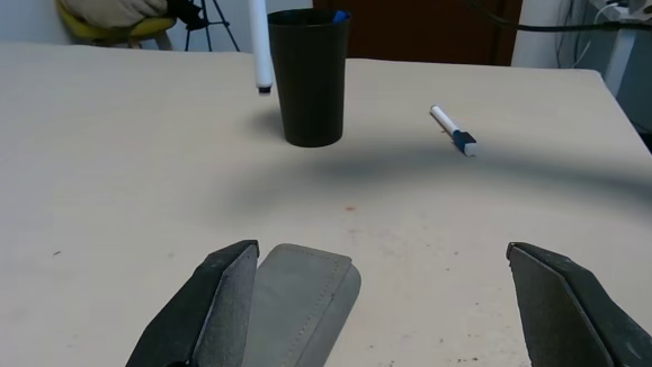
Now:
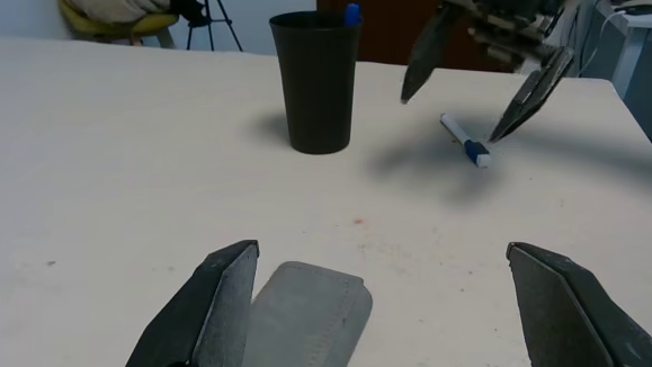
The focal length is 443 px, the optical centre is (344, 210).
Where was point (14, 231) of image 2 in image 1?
[21, 224]
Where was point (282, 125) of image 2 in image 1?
[277, 121]
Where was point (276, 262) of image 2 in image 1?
[270, 246]
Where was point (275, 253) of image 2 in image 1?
[270, 240]
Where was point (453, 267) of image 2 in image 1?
[439, 248]
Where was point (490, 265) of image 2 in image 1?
[475, 246]
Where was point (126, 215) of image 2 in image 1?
[128, 208]
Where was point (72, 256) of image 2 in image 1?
[77, 246]
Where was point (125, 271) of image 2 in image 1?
[128, 259]
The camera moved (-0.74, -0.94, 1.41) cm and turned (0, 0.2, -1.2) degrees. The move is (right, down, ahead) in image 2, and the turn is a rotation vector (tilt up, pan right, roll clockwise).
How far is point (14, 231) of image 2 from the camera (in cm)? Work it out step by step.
In image 1: (21, 224)
Lens distortion: too large to triangulate
Depth by eye: about 31.5 cm
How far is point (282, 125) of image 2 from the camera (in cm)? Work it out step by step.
In image 1: (277, 121)
Lens distortion: small
Corrected for the turn = (277, 121) rotated by (0, -0.2, 1.2) degrees = (277, 120)
Parallax in x = 277 - 282 = -5 px, too small to triangulate
Depth by eye: about 47.0 cm
